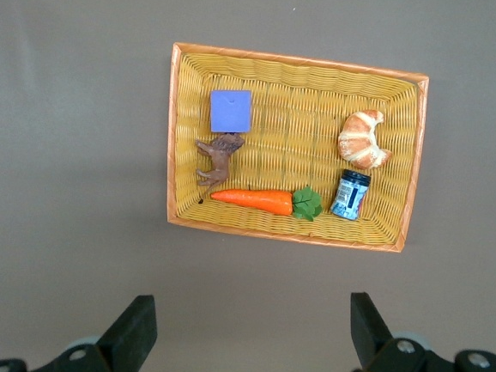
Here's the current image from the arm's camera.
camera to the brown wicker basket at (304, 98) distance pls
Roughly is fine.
That's 22in.
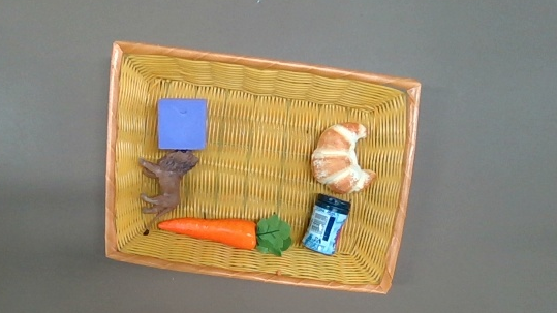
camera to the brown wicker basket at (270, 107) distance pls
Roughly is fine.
That's 22in.
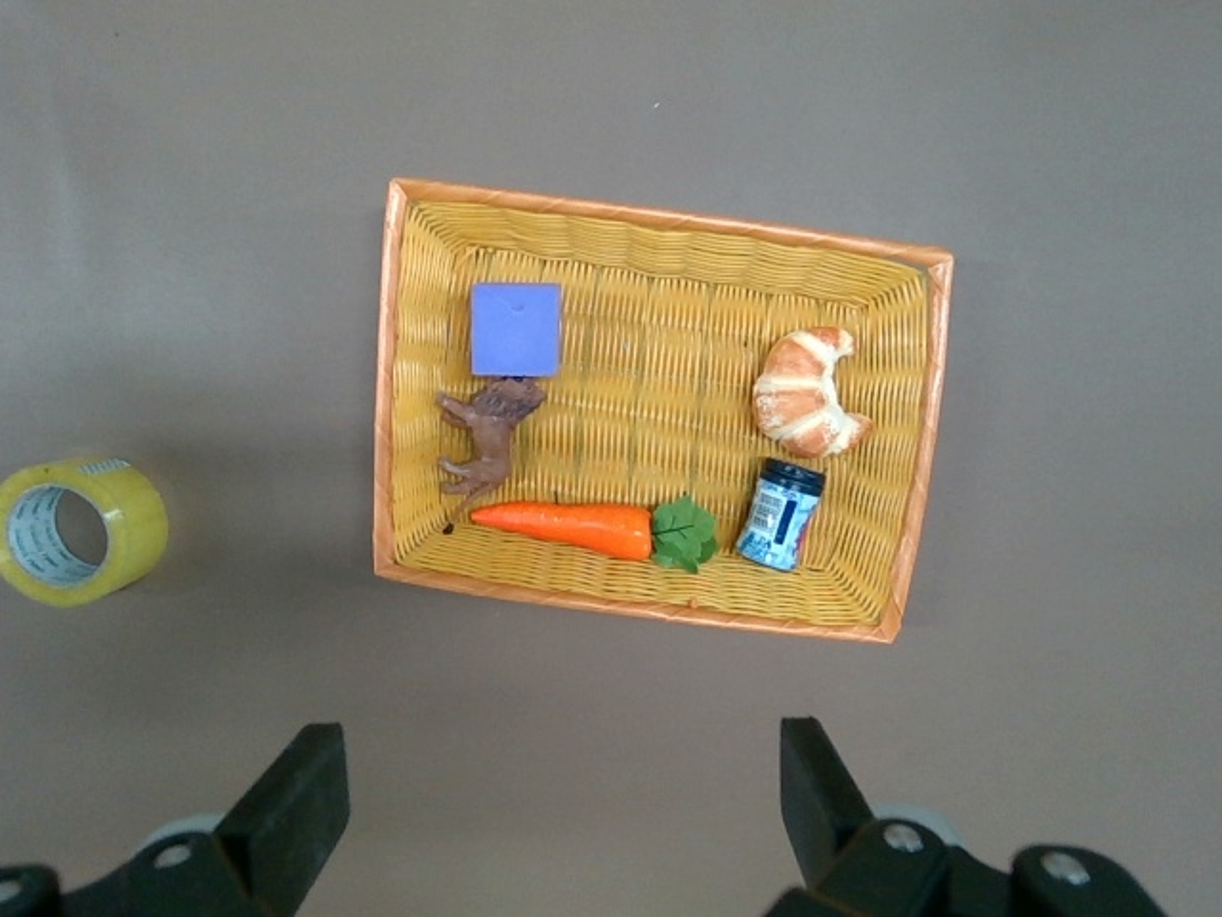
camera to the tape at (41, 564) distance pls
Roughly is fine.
That's 23in.
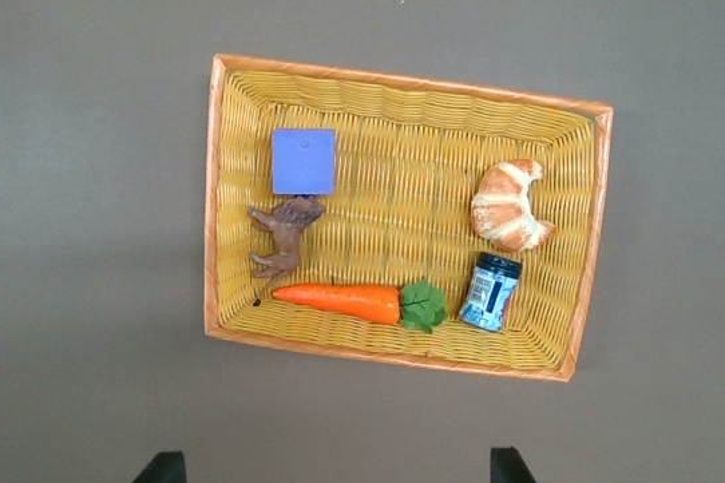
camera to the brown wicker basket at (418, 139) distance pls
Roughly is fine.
That's 22in.
